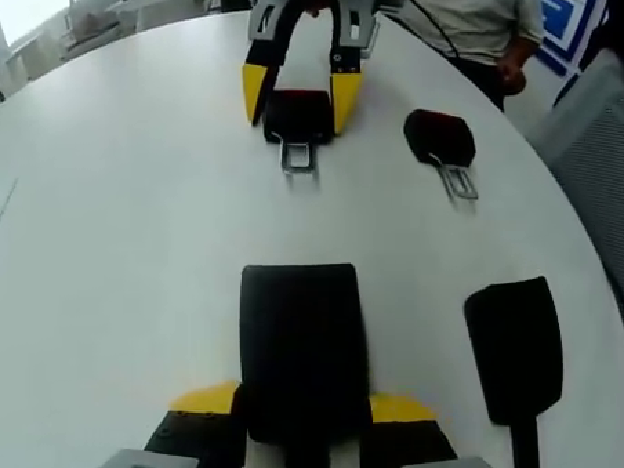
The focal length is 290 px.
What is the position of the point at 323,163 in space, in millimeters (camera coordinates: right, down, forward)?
(9, -50, 202)

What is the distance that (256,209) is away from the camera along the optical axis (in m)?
0.177

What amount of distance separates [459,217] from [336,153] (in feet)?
0.324

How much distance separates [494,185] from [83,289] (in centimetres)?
31.1

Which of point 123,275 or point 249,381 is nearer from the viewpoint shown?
point 249,381

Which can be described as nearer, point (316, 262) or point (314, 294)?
point (314, 294)

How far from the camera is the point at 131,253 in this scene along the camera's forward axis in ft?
0.507

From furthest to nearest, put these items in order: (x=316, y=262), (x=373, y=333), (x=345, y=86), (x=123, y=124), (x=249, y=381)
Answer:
(x=123, y=124)
(x=345, y=86)
(x=316, y=262)
(x=373, y=333)
(x=249, y=381)

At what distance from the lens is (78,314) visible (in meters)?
0.129

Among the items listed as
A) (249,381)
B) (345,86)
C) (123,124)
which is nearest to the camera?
(249,381)

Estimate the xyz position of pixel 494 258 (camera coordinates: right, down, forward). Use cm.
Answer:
(12.3, 1.4, 16.8)

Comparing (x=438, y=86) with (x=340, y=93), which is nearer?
(x=340, y=93)

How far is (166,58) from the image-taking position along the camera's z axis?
32.4 cm

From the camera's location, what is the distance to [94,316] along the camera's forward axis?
0.426 ft

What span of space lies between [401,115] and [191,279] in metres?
0.226

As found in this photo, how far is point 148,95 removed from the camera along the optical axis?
26.1cm

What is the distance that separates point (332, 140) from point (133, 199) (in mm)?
154

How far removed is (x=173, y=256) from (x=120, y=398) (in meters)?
0.087

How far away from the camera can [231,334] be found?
0.438 feet

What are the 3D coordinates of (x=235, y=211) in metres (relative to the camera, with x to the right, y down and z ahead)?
(-0.047, -0.014, 0.175)

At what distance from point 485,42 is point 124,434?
111.1 centimetres

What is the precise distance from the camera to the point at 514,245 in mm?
176

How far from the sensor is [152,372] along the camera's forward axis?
0.118 metres
